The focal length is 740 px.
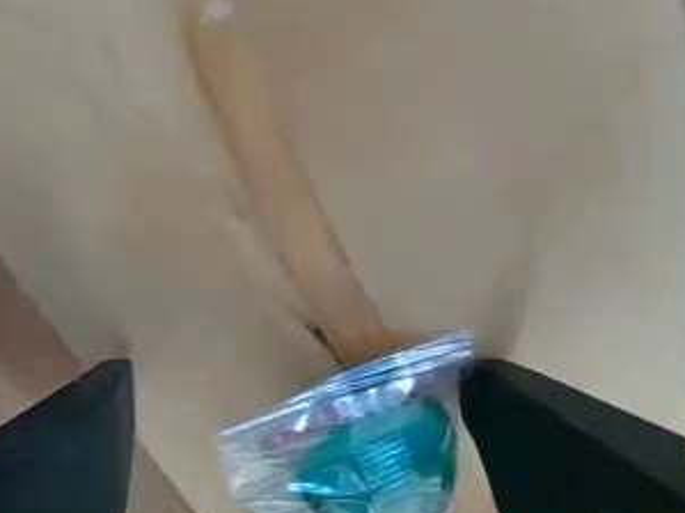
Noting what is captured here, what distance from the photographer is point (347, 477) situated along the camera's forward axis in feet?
0.334

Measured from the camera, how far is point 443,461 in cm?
10.4

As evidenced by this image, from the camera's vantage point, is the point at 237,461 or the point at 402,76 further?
the point at 237,461

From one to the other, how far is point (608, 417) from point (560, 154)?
3.0cm

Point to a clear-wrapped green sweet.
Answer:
(374, 491)

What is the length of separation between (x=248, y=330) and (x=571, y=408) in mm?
40

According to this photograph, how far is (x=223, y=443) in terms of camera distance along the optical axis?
108 mm

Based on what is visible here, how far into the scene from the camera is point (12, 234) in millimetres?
86

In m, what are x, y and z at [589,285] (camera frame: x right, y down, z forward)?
(0.030, 0.004, 0.096)

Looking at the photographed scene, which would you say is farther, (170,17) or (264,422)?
(264,422)

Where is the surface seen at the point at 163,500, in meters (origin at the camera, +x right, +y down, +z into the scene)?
(-0.029, 0.039, 0.115)

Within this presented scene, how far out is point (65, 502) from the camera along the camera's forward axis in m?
0.071

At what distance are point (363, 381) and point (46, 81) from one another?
0.055 meters

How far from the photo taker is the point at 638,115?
0.084 m

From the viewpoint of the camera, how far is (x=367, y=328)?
98 mm

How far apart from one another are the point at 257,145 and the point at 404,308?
0.029 m

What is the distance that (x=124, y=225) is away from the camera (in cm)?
8.6
